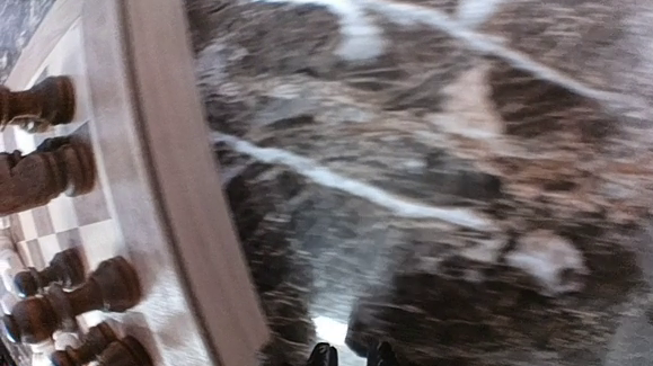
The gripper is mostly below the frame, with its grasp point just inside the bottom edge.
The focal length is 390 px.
| the board at (114, 33) offset from gripper (L/R) | left by 6.6 centimeters |
| up/down move to align with the board at (114, 33) (tool frame) | up by 8.1 centimeters |
| the board at (114, 33) approach depth from the gripper tips | 3.4 centimeters |
